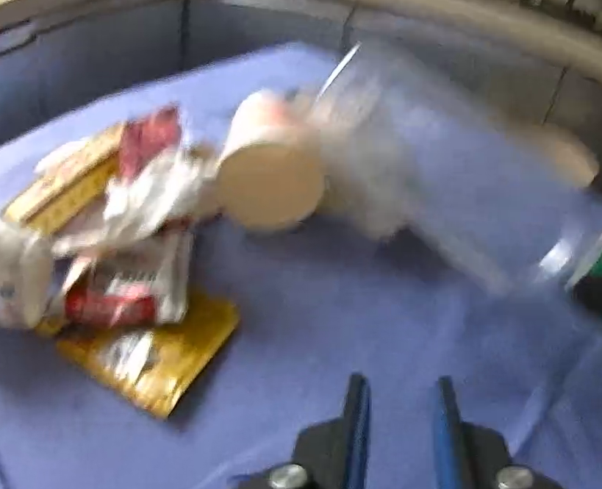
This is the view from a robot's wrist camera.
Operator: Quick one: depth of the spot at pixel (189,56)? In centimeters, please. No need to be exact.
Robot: Around 91 cm
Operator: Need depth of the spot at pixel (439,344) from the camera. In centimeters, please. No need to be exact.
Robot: Around 25 cm
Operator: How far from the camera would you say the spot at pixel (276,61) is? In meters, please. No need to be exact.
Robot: Around 0.52 m
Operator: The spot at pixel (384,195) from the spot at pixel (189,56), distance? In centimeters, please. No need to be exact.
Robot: Around 79 cm
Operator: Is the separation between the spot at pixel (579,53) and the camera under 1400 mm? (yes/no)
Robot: Yes
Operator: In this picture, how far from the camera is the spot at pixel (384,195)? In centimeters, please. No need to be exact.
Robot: Around 28 cm
